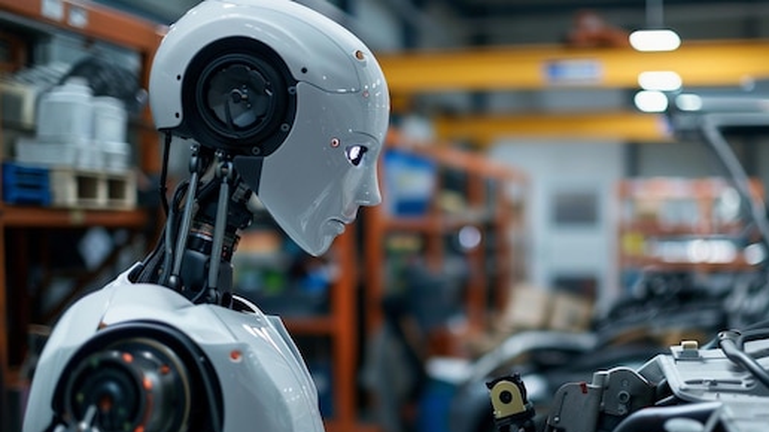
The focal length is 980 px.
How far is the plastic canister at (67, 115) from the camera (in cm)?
414.8
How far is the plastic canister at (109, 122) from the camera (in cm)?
437.5
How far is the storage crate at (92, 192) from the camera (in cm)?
438.3
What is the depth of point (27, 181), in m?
4.023
